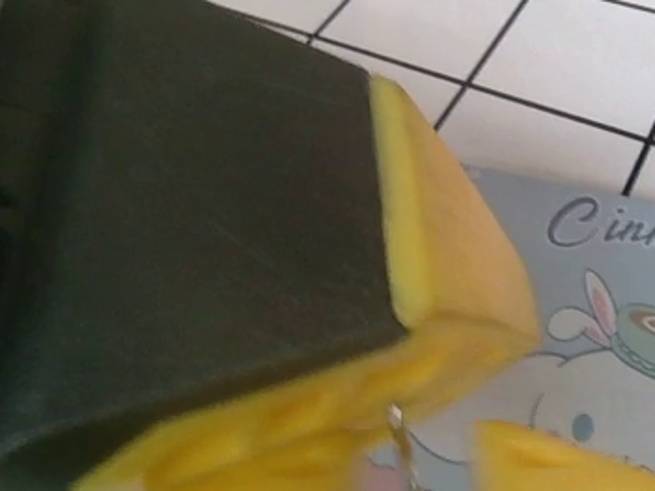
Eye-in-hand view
Relative to the camera, is the point at (x=361, y=228) nearer than the point at (x=489, y=226)?
Answer:
yes
Can you see whether the point at (x=301, y=107) or the point at (x=598, y=318) is farther from the camera?
Answer:
point at (x=598, y=318)
please estimate depth for the point at (x=27, y=68)
(in millimetres) Just the number.
Answer:
83
Depth of the point at (x=133, y=10) from the viewer in millimetres? Just the number.
Answer:
84
Tell me the distance from the viewpoint to the point at (x=81, y=25). (in millimetres) Just the number.
Answer:
89
what's the real distance the point at (x=598, y=318) to the point at (x=301, y=107)
(in millimetres) Just the number.
Answer:
160
Any idea how far the point at (x=81, y=25) is from the point at (x=361, y=228) in millimetres? Just the number.
Answer:
44
